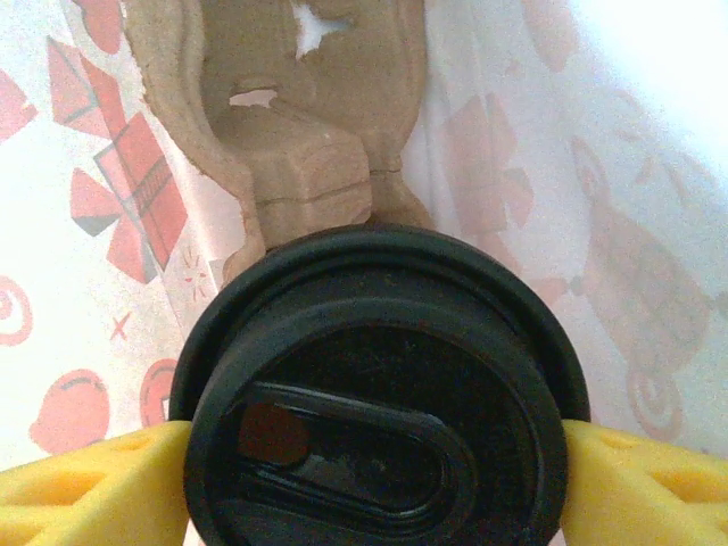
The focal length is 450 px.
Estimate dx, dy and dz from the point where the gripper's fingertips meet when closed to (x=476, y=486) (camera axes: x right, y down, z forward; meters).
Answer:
(0.018, 0.003, -0.014)

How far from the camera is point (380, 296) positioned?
0.241 feet

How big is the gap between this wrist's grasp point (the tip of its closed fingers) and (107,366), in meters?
0.092

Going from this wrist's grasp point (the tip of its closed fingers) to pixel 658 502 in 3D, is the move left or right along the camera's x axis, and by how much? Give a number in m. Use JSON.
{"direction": "right", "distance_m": 0.038}

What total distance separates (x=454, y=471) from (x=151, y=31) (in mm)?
124

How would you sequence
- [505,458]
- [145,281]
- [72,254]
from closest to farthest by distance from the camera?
[505,458] < [72,254] < [145,281]

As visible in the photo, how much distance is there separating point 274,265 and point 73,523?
5.0cm

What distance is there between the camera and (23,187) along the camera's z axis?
0.378ft

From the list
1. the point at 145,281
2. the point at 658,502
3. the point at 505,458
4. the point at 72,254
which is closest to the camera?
the point at 658,502

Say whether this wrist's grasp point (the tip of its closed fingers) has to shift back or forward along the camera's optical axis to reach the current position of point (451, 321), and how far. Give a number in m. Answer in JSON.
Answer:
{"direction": "back", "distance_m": 0.020}

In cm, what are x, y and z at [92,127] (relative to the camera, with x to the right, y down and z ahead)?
(-8.9, -4.9, 14.3)

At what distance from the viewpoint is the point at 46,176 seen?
12.3 centimetres

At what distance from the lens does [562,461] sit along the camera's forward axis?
3.07 inches

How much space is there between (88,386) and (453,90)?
17.0 centimetres

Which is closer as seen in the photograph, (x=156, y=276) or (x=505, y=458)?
(x=505, y=458)

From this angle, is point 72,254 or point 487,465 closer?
point 487,465

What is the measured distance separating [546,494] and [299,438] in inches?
1.80

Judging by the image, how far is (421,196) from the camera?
7.95 inches

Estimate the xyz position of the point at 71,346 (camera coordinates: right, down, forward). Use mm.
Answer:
(-83, 19, 124)

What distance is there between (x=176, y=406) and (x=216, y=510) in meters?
0.023

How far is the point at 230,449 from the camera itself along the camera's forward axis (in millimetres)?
82

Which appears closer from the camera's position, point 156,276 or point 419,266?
point 419,266

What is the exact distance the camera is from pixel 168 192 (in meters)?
0.187

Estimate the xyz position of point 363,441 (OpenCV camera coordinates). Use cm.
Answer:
(0.0, 3.0, 8.2)

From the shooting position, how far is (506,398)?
78mm

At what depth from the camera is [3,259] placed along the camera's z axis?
0.107m

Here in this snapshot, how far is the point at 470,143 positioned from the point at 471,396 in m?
0.142
